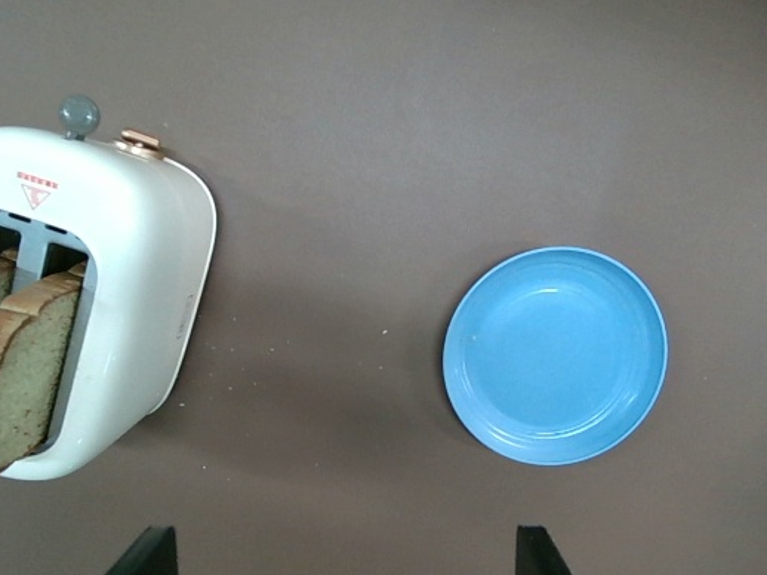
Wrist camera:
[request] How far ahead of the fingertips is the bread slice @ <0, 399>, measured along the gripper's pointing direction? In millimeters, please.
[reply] 138
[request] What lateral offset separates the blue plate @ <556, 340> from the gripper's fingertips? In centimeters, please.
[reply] right by 16.5
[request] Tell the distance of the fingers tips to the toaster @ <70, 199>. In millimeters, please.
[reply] 282
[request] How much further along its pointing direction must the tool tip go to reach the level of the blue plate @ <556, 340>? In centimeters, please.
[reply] 36.2
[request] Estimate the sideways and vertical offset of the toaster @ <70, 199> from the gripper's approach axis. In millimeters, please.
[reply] left by 177; up by 118
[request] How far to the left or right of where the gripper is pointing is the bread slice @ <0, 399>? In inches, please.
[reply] left by 7.6
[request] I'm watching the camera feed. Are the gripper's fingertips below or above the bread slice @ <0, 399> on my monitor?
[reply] below
